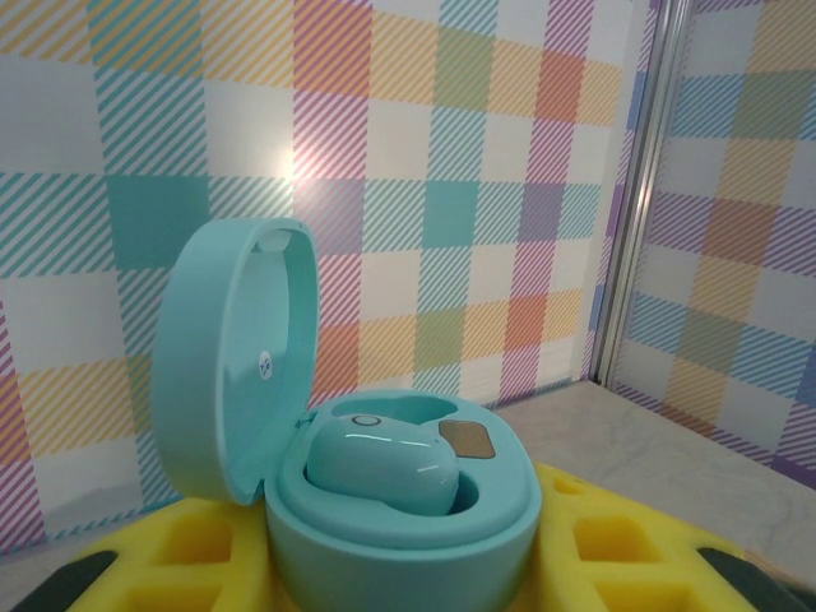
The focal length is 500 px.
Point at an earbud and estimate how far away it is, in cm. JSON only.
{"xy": [392, 462], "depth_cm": 6.2}
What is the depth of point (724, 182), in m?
0.748
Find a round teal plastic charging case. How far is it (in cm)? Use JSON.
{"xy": [451, 570], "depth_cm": 5.4}
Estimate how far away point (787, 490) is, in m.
0.626
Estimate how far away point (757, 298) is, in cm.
73.1
